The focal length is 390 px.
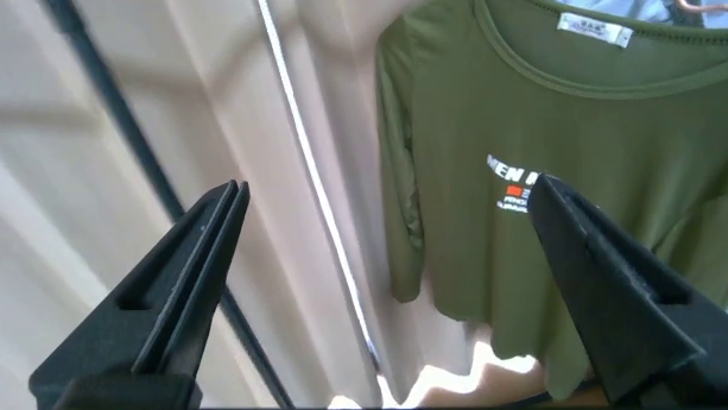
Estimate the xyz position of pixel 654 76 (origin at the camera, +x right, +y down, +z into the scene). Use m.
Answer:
(0.255, -0.113, 0.341)

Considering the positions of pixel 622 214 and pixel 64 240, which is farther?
pixel 64 240

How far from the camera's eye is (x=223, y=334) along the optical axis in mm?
748

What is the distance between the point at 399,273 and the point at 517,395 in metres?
0.567

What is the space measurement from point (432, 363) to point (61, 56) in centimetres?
98.3

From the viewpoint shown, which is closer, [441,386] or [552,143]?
[552,143]

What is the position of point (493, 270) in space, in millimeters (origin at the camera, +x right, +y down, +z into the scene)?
(204, 104, 614)

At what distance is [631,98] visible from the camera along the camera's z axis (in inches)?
14.14

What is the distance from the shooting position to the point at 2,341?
65.1 cm

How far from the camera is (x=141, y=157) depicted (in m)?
0.376

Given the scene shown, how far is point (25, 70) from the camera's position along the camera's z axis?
0.422 m

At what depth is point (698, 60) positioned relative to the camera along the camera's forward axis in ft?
1.049

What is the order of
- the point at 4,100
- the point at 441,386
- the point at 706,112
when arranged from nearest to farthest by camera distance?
the point at 706,112
the point at 4,100
the point at 441,386

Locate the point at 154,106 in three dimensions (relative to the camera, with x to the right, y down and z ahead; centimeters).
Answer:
(-27.0, -12.7, 49.4)

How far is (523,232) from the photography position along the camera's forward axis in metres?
0.531

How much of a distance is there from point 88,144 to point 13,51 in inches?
4.67

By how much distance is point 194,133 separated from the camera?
1.782ft

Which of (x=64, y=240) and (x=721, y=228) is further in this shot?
(x=64, y=240)

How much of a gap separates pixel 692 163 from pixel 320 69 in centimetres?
41.2

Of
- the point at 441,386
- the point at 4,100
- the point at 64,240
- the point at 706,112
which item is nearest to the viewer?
the point at 706,112

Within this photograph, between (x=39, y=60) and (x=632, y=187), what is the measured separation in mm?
654

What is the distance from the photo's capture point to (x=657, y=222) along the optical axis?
40.7 centimetres

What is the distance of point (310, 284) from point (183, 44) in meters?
0.497
